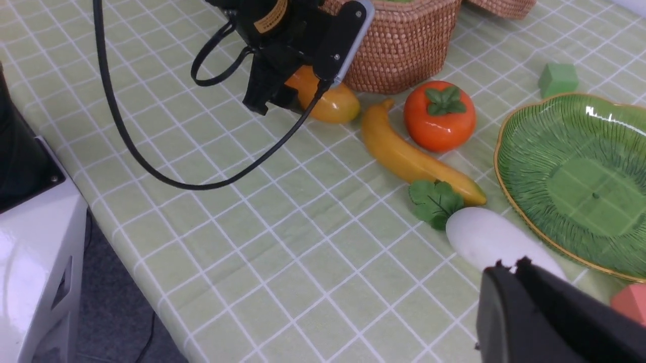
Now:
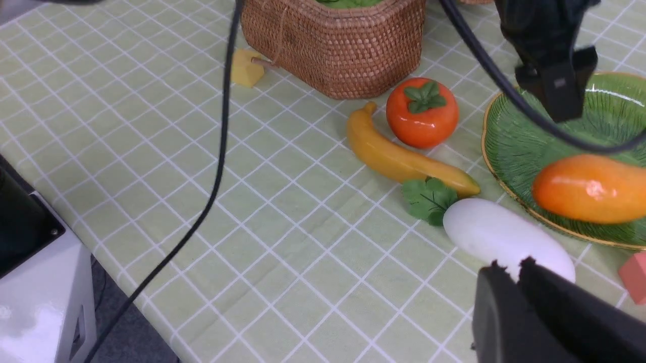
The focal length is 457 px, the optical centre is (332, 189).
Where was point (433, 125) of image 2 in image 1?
[449, 130]
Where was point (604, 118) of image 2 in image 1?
[616, 149]
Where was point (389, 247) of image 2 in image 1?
[388, 243]
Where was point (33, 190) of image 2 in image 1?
[38, 135]
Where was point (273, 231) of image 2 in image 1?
[275, 211]
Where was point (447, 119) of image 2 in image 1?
[463, 126]
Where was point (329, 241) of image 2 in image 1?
[330, 229]
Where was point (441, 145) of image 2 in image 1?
[453, 152]
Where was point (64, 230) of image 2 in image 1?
[65, 178]
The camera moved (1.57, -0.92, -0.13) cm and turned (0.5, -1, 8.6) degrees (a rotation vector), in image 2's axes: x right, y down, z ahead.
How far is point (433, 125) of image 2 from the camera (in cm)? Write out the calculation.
Match in image 1: (449, 130)
Lens distortion: small
With the camera's turn undone = (449, 130) rotated by (-0.5, 1, -8.6) degrees = (447, 116)
Shift in x = 447 − 433 = 14 px
Pixels from centre = 447 − 332 = 115 px
Depth = (focal length × move right − pixels from centre × move ahead) ÷ shift = (457 × 1.57 − 115 × (-0.13)) ÷ 14 = (717.49 − (-14.95)) ÷ 14 = 732.44 ÷ 14 = 52.3 cm
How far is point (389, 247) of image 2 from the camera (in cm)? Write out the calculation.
Match in image 1: (388, 243)
Lens distortion: small
With the camera's turn undone = (388, 243) rotated by (-0.5, 1, -8.6) degrees = (404, 238)
Shift in x = 404 − 389 = 15 px
Pixels from centre = 404 − 332 = 72 px
Depth = (focal length × move right − pixels from centre × move ahead) ÷ shift = (457 × 1.57 − 72 × (-0.13)) ÷ 15 = (717.49 − (-9.36)) ÷ 15 = 726.85 ÷ 15 = 48.5 cm
